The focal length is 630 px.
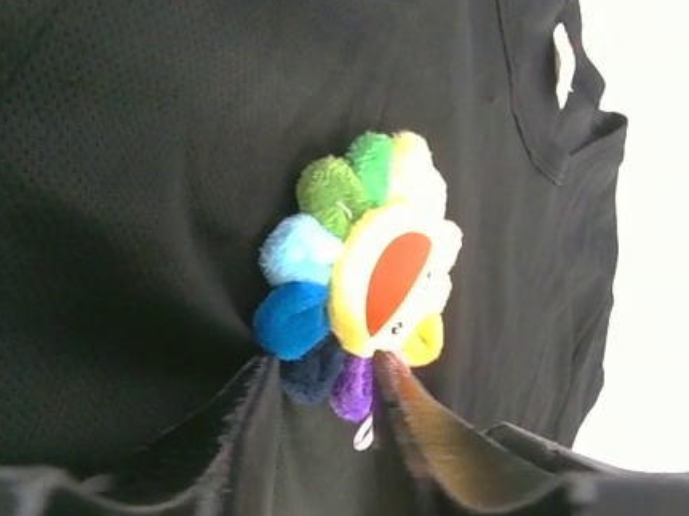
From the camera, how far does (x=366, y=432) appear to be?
0.597 feet

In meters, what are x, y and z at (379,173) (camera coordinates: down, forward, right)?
(-0.018, 0.137, 0.008)

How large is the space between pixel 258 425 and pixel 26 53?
0.210 feet

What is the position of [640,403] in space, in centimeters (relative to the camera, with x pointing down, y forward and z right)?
(14.0, 59.5, 28.3)

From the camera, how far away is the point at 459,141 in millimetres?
192

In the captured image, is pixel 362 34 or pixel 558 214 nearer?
pixel 362 34

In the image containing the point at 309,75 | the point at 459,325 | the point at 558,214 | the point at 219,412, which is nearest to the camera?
the point at 219,412

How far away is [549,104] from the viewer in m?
0.247

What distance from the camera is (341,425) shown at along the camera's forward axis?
17.5cm

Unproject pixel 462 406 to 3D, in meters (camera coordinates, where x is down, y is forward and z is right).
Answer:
(0.060, 0.248, 0.047)

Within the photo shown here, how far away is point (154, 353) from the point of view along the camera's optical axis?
11.1 cm

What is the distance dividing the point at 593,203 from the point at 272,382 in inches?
10.13

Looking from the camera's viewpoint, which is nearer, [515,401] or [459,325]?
[459,325]

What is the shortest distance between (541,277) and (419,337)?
14.9 cm

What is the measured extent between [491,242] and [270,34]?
0.137m

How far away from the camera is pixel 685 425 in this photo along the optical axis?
23.65 inches

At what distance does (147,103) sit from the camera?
0.096 meters

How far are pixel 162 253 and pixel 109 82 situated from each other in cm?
3.0

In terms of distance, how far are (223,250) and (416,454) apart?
0.055 meters

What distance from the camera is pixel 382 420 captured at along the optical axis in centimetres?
11.1

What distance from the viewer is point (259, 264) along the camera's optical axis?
0.426 ft

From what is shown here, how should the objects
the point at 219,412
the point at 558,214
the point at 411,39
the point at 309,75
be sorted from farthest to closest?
the point at 558,214
the point at 411,39
the point at 309,75
the point at 219,412

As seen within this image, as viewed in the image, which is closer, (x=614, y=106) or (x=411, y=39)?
(x=411, y=39)
